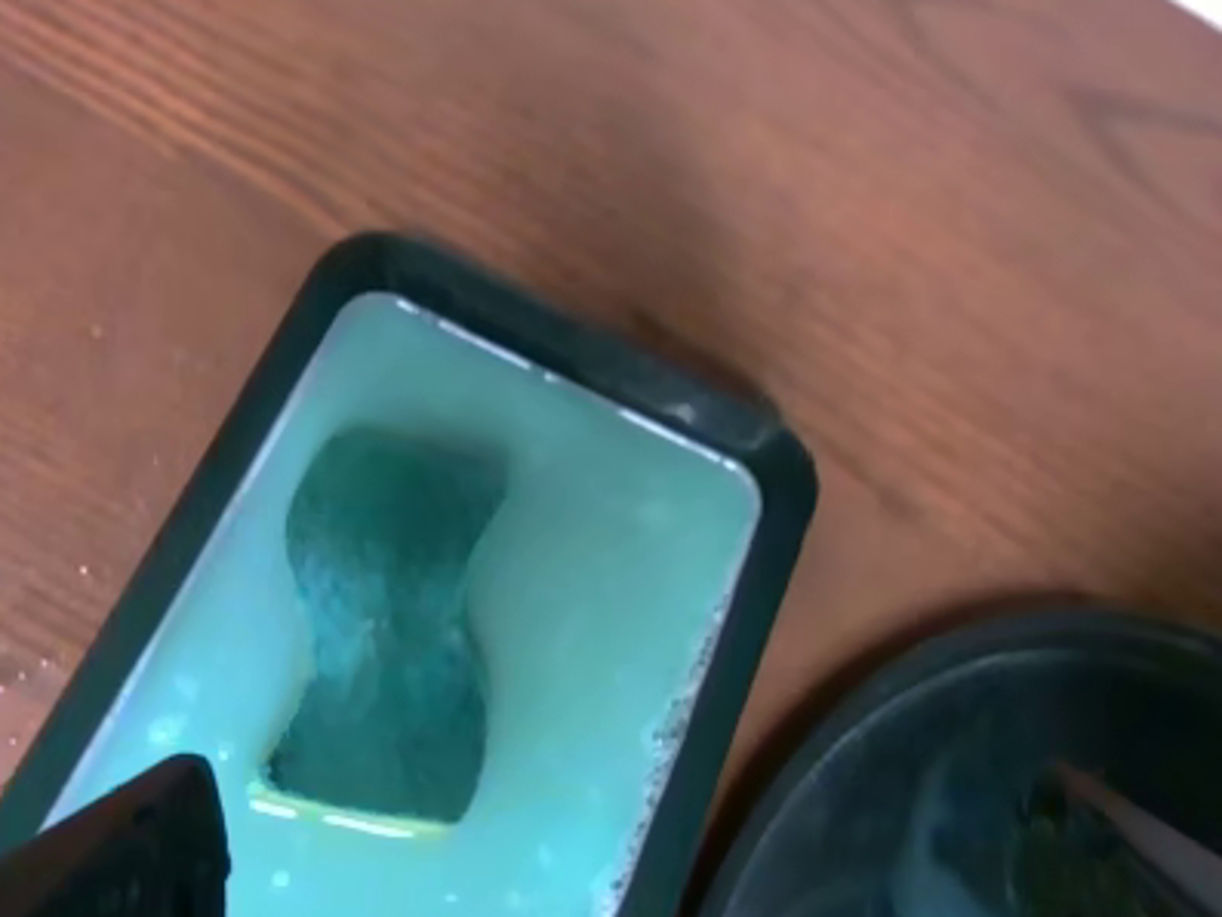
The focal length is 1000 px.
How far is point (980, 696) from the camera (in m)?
0.38
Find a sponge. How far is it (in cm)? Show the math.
Pixel: (380, 626)
Edge pixels: (370, 814), (402, 434)
Apparent span = √((402 − 370)² + (814 − 434)²) = 381 px
Actual span ≈ 12.5 cm
Distance = focal length × actual span / apparent span = 1000 × 12.5 / 381 = 32.8 cm
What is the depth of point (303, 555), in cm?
31.6
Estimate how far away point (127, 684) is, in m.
0.31
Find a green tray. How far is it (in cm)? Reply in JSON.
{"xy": [777, 503], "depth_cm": 37.9}
